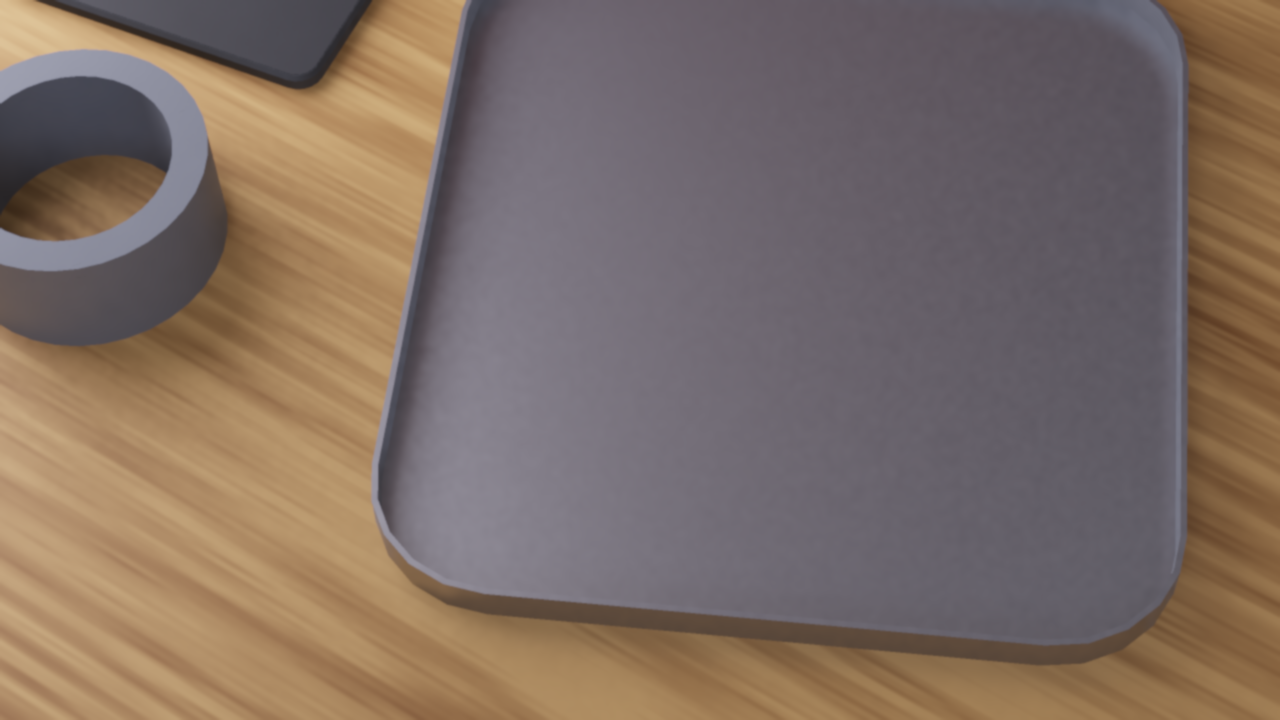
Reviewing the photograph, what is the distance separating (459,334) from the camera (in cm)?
97.6

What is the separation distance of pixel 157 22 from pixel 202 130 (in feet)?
0.329

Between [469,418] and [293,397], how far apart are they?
0.066 meters

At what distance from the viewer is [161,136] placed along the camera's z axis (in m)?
1.000

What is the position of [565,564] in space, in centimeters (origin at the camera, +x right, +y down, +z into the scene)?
(-2.6, 7.1, 92.3)

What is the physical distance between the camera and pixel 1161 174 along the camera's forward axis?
101.0 cm

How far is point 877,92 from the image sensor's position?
1.035 m

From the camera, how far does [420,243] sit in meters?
0.985

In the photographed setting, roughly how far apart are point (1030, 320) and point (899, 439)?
7.2 centimetres

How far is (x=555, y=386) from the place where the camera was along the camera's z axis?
37.91 inches

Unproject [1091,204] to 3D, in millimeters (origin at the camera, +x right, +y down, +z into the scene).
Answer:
(170, -59, 1003)

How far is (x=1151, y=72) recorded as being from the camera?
103.7cm

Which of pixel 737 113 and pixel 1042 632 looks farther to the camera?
pixel 737 113

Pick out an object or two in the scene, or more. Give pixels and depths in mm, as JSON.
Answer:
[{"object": "tray", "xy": [802, 324], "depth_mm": 976}]

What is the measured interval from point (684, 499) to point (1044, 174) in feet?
0.648

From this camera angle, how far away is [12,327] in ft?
3.220

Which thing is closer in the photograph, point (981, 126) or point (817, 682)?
point (817, 682)

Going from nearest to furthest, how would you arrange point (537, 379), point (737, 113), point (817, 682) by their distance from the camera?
point (817, 682)
point (537, 379)
point (737, 113)
